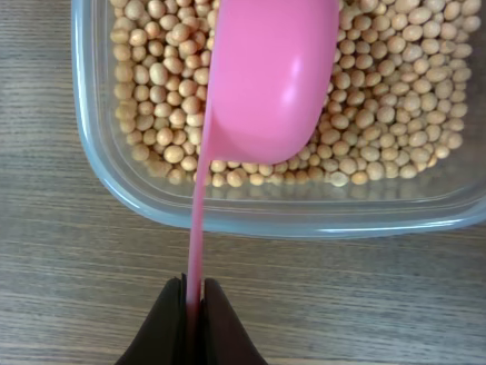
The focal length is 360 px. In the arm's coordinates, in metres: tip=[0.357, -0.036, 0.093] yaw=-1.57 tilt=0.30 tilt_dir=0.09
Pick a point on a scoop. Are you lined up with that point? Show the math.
Scoop: at (277, 36)
Going straight down, the gripper lands at: (199, 202)
Gap right in the image ≈ 0.024 m
Gap up in the image ≈ 0.069 m
Image right, in the arm's axes = (cos(yaw), sin(yaw)) = (cos(-1.57), sin(-1.57)) = (0.001, -1.000)
Image up, in the arm's axes = (-sin(yaw), cos(yaw)) = (1.000, 0.001)
Move = gap right * image right + gap up * image up = 0.024 * (0.001, -1.000) + 0.069 * (1.000, 0.001) = (0.069, -0.024) m
New position = tip + move = (0.357, -0.036) + (0.069, -0.024) = (0.426, -0.060) m
Length of the move = sqrt(0.069^2 + (-0.024)^2) = 0.073 m
Lined up (within 0.02 m)? 0.073 >= 0.02, so no
